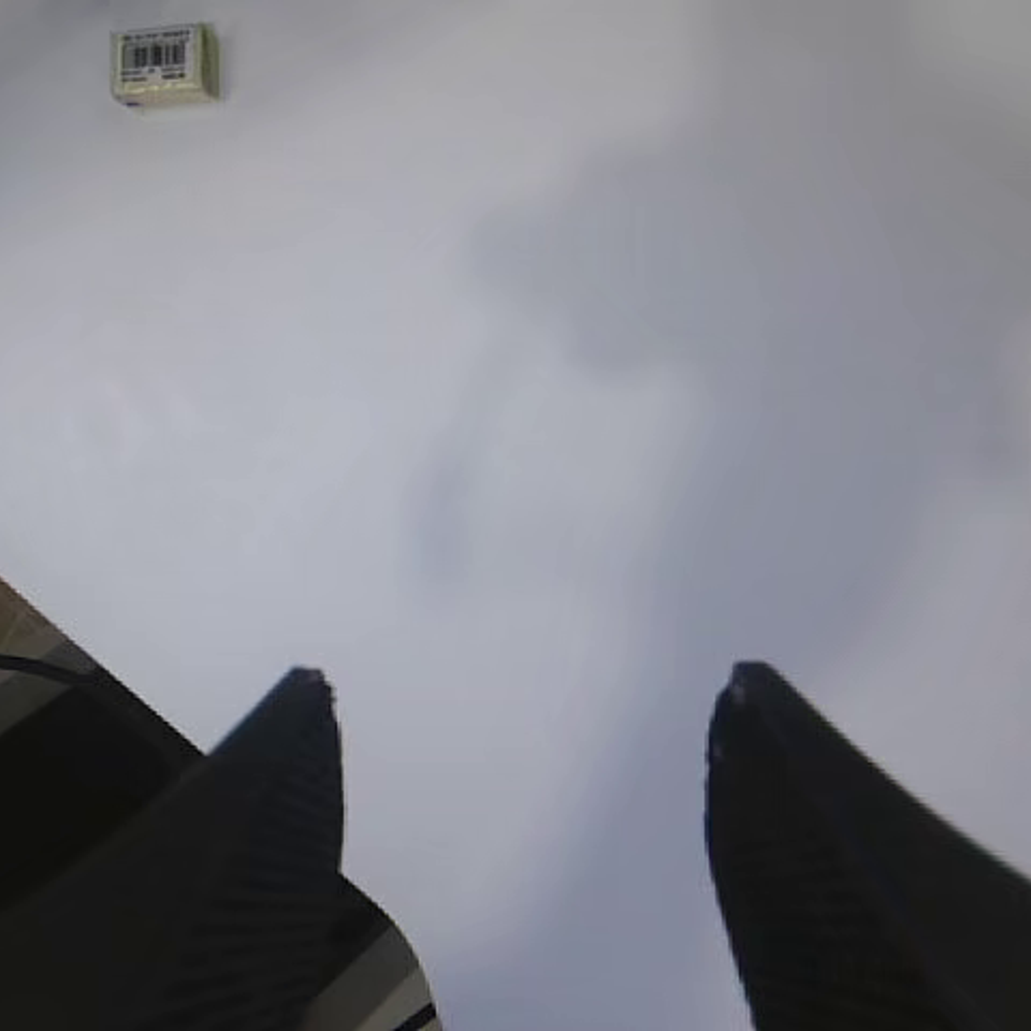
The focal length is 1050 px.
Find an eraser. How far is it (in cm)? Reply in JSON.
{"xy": [164, 61], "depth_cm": 34.9}
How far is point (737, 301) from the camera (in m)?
0.322
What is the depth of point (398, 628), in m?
0.340
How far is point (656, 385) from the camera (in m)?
0.326
